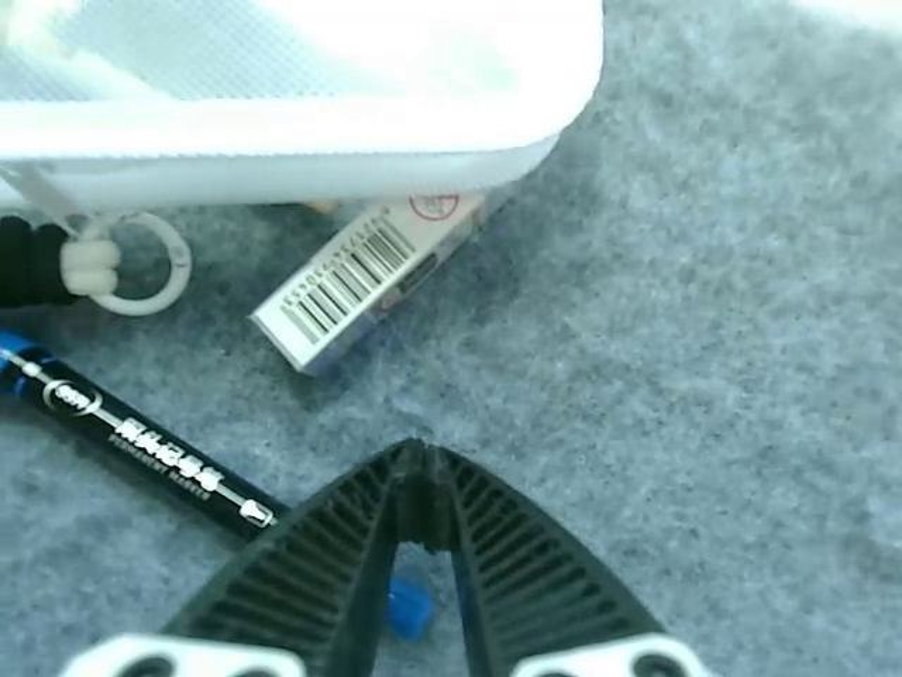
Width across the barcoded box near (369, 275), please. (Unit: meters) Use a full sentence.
Edge to edge, the barcoded box near (369, 275) spans 0.019 m.
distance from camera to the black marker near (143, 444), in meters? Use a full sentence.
Looking through the camera, the black marker near (143, 444) is about 0.127 m away.
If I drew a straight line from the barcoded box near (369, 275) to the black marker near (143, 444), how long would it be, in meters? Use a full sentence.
The straight-line distance between the barcoded box near (369, 275) and the black marker near (143, 444) is 0.057 m.
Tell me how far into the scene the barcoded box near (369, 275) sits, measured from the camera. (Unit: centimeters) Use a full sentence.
The barcoded box near (369, 275) lies at roughly 12.5 cm from the camera.
